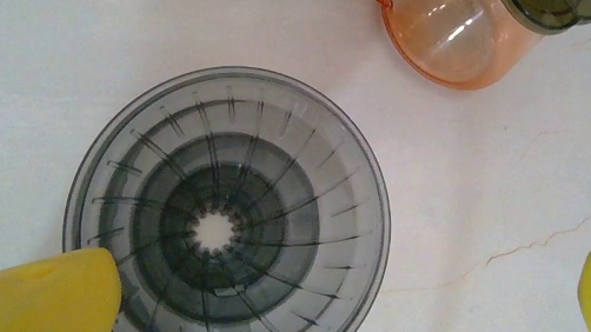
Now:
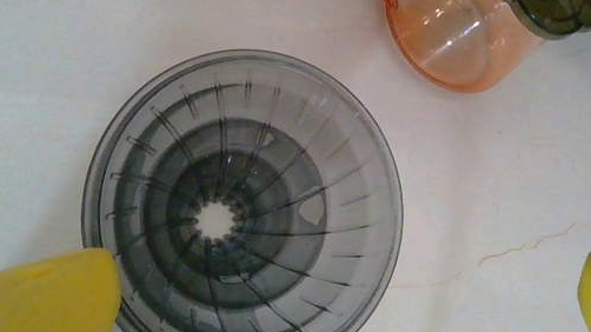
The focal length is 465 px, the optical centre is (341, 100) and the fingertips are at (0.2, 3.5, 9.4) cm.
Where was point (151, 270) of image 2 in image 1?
[139, 289]
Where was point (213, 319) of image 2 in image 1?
out of view
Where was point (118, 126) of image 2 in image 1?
[97, 152]
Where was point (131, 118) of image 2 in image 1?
[110, 143]
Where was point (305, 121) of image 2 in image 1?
[292, 133]
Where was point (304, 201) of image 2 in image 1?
[297, 211]
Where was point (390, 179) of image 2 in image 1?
[376, 189]
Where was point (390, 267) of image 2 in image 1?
[378, 278]
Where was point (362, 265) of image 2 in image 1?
[350, 276]
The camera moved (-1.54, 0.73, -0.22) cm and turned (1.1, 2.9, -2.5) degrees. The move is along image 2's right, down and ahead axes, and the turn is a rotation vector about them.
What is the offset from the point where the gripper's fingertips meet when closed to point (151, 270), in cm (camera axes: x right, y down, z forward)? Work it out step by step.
Same point in image 1: (139, 289)
Lens distortion: small
With the camera's turn undone = (139, 289) rotated by (-1.1, -2.9, 2.5) degrees = (100, 294)
Parallax in x = 100 − 151 = -51 px
Pixels from centre = 100 − 341 = -241 px
Depth = (focal length × move right − pixels from centre × move ahead) / parallax = (465 × (-1.54) − (-241) × (-0.22)) / (-51) = (-716.1 − 53.02) / (-51) = -769.12 / (-51) = 15.1 cm
Right of the camera ≈ -6.3 cm
Down from the camera ≈ 5.6 cm
From the fingertips = (right, down, depth) − fingertips = (-6.3, 5.6, 15.1) − (0.2, 3.5, 9.4) = (-6.5, 2.1, 5.7) cm
Between the fingers? no
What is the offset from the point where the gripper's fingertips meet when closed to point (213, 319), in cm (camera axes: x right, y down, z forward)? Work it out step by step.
Same point in image 1: out of view, so can't triangulate
Depth ≈ 15.4 cm
Right of the camera = (x − centre x) × depth / focal length = (213 − 341) × 15.4 / 465 = -4.2 cm
Down from the camera = (y − centre y) × depth / focal length = (319 − 100) × 15.4 / 465 = 7.3 cm
From the fingertips = (right, down, depth) − fingertips = (-4.2, 7.3, 15.4) − (0.2, 3.5, 9.4) = (-4.4, 3.8, 6.0) cm
Between the fingers? no
